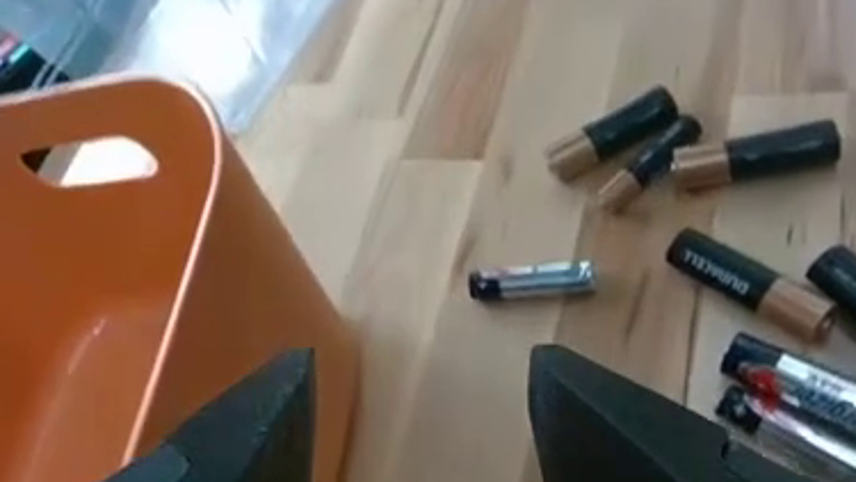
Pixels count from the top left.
how far forward must the claw go to be level with the silver battery near 804,442
Answer: approx. 7.6 centimeters
How far must the fingertips go to be at the orange bin near 99,300?
Answer: approx. 25.8 centimeters
Which side would I find the silver battery near 804,442 on relative to my fingers, left or right?
Answer: right
